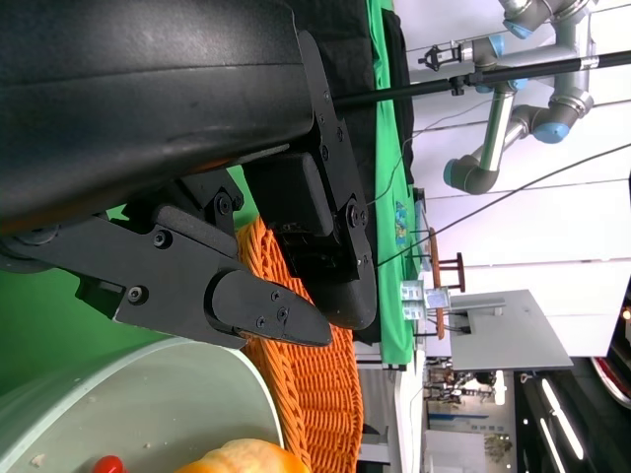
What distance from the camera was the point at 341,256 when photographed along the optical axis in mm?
140

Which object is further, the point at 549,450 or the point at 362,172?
the point at 549,450

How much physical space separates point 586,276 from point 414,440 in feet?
3.989

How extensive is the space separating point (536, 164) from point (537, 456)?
4872 millimetres

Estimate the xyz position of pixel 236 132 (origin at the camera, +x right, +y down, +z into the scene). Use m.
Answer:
(-0.017, -0.021, 0.079)

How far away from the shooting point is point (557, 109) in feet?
4.728

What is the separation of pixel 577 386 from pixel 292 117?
6067 mm

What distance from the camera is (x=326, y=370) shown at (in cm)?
44.2

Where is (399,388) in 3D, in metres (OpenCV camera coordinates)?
(0.210, 0.408, 1.038)

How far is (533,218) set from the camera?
1.879 meters

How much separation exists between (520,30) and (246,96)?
1.658 m

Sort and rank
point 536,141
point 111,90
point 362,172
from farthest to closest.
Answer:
point 536,141 > point 362,172 > point 111,90

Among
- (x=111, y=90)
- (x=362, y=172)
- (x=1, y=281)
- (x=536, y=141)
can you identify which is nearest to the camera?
(x=111, y=90)

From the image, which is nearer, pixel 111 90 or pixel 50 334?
pixel 111 90

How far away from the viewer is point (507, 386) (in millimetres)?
5015

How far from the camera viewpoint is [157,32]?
0.208 feet

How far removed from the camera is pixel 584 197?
1.814 metres

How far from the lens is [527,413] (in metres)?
5.017

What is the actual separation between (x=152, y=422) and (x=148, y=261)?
16.8cm

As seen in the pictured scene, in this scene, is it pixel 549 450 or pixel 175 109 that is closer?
pixel 175 109

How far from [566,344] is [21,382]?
246.8cm

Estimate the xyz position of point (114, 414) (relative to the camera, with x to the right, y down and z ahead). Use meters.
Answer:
(-0.108, 0.092, 0.198)

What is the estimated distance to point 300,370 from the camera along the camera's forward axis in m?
0.438
